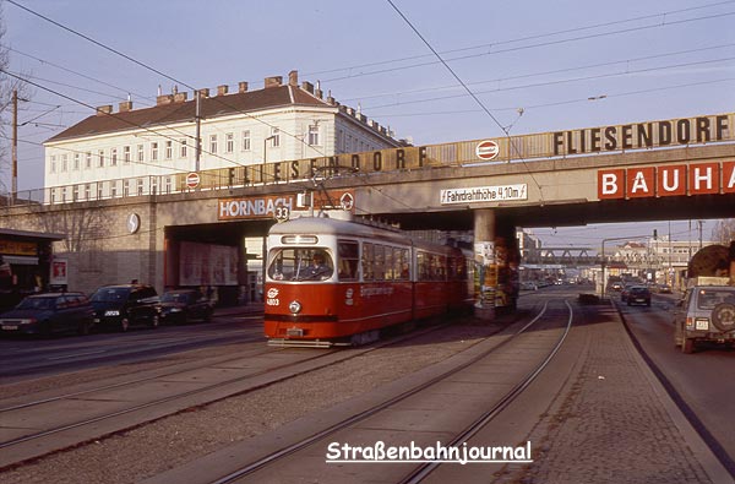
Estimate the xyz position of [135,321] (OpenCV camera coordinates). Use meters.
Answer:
(-8.75, 3.00, 27.86)

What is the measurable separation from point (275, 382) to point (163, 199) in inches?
1118

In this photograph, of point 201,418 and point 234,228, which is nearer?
point 201,418

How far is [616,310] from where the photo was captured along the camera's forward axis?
4388 centimetres

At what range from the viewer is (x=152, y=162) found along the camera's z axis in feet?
238

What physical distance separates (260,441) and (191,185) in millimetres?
31838

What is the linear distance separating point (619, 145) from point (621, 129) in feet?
1.89

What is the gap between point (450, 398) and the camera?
1080 centimetres

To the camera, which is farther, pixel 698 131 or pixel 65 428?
pixel 698 131

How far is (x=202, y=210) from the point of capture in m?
37.4

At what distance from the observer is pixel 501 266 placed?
118ft

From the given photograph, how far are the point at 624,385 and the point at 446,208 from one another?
1920 centimetres

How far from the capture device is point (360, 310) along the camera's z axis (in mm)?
18141

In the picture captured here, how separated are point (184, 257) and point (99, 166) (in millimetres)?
38925

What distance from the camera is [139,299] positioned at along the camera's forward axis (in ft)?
91.1

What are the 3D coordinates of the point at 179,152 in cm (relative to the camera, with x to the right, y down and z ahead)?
(-1797, -855, 7062)

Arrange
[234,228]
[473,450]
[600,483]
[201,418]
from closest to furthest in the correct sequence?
[600,483], [473,450], [201,418], [234,228]

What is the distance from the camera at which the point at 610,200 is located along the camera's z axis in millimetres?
28438

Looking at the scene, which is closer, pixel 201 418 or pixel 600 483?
pixel 600 483

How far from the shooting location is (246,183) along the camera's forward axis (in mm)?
36094

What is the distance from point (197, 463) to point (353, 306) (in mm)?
10828

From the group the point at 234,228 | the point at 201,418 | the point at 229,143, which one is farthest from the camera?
the point at 229,143

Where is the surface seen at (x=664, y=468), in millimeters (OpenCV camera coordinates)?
(2721, 2076, 6770)
